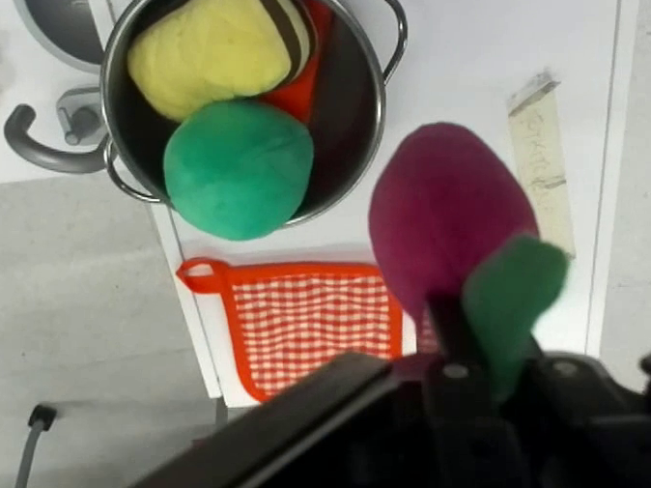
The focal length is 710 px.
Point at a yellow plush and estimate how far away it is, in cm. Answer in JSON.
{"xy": [224, 48], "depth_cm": 27.9}
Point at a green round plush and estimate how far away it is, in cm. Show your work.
Location: (238, 157)
Opposite edges: (165, 151), (307, 186)
Size in pixels = √((307 - 165)² + (186 - 151)²) = 146 px
True size ≈ 6.1 cm
Distance from the camera = focal length · true size / size in pixels = 710 · 6.1 / 146 = 29.7 cm
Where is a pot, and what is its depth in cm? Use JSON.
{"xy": [349, 94], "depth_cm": 31.5}
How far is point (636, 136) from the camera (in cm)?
120.6
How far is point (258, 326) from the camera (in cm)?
42.3
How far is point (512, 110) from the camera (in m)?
0.355
